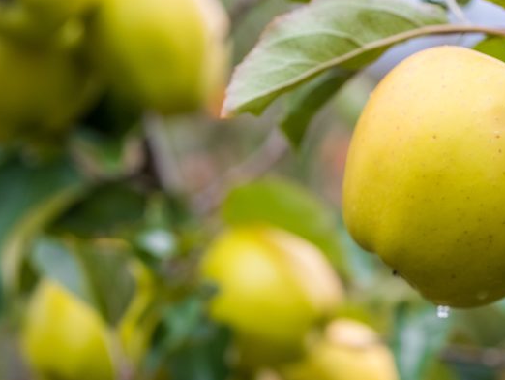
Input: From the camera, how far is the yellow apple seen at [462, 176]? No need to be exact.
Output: 0.39 m
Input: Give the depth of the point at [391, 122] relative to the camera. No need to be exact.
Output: 0.40 m
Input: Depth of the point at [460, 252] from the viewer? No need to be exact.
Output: 0.41 m
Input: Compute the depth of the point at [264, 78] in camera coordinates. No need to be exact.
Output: 0.42 m
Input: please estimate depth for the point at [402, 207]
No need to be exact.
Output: 0.40 m
